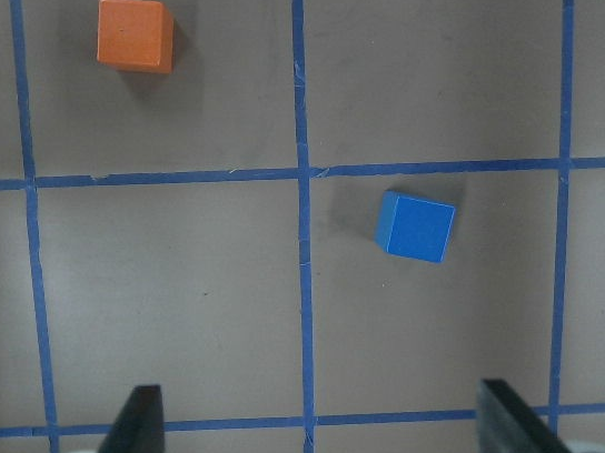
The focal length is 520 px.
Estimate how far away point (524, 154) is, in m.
0.467
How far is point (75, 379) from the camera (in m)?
0.487
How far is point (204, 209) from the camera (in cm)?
46.9
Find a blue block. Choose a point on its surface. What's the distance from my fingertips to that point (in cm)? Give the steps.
Where the fingertips would meet: at (316, 393), depth: about 16.0 cm
Blue block: at (415, 224), depth: about 42.3 cm
Ahead = object depth - fingertip depth = 42.3 - 16.0 = 26.3 cm
Right of the fingertips: about 10.0 cm
Down from the fingertips: about -4.4 cm
Distance = sqrt(ahead^2 + right^2 + down^2) = sqrt(26.3^2 + 10.0^2 + (-4.4)^2) = 28.5 cm
